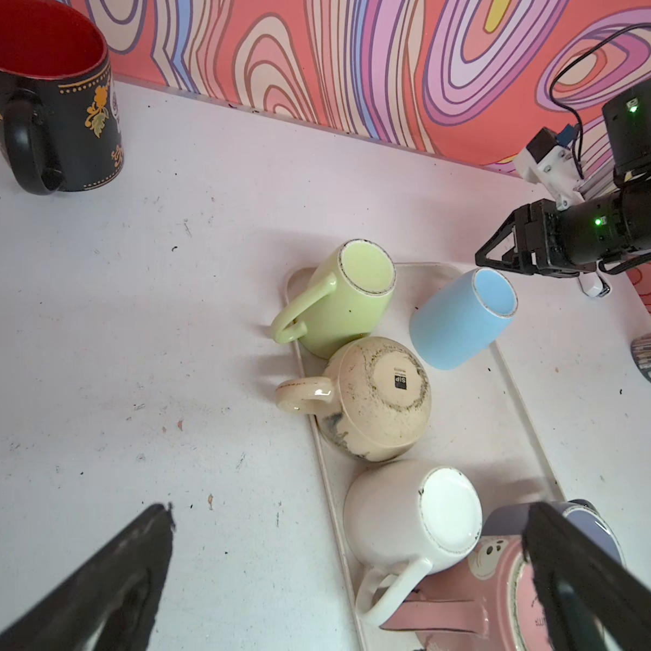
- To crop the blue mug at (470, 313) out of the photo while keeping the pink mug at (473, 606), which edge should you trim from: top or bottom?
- top
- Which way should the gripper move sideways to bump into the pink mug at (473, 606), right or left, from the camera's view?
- right
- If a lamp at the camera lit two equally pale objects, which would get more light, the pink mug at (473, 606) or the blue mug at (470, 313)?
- the pink mug
